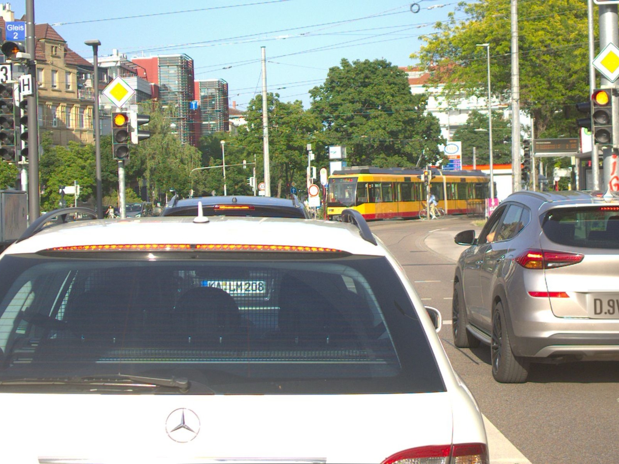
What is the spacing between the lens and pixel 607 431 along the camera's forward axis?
29.7 feet

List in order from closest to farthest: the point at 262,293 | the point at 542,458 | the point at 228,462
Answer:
the point at 228,462 < the point at 262,293 < the point at 542,458

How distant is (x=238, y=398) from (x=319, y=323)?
32cm

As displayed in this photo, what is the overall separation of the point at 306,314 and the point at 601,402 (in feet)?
23.4

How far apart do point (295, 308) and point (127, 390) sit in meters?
0.53

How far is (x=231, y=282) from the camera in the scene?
3.63 metres

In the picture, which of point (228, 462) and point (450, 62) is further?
point (450, 62)

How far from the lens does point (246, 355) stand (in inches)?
136

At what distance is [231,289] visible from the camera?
12.0ft

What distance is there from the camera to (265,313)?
11.6 feet

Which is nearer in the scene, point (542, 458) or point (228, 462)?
point (228, 462)

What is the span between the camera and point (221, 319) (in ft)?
11.8

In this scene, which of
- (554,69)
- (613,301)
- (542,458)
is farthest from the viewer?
(554,69)

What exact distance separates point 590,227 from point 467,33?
60416 millimetres

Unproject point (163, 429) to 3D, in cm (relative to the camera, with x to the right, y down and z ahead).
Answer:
(-36, 49, 331)

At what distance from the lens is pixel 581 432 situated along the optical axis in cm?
910

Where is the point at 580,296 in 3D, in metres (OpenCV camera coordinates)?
(2.23, 0.53, 10.94)

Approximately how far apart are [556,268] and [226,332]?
681cm

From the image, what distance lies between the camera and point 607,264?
10831mm

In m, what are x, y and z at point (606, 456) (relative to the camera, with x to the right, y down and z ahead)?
(1.85, 1.39, 8.28)

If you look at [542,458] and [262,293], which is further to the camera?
[542,458]

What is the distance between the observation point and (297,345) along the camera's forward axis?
3.51m

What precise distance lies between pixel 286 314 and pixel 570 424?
21.0 feet
